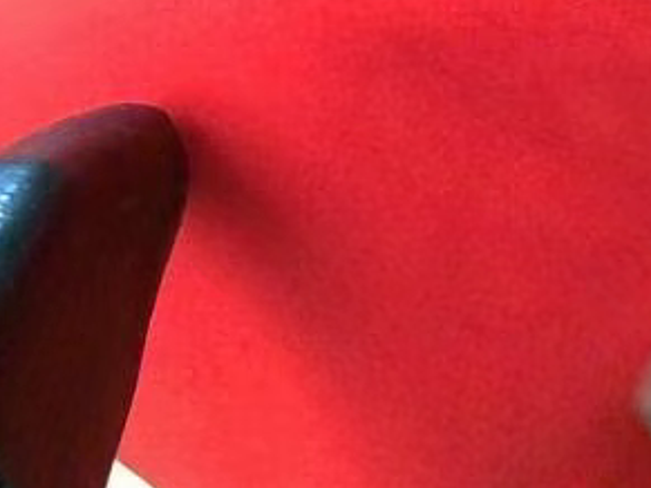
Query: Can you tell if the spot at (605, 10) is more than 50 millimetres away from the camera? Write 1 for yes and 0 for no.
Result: 1
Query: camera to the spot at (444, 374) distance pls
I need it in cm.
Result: 10.4
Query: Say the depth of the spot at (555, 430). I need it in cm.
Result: 10.5
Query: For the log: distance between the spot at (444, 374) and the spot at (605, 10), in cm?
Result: 4.6
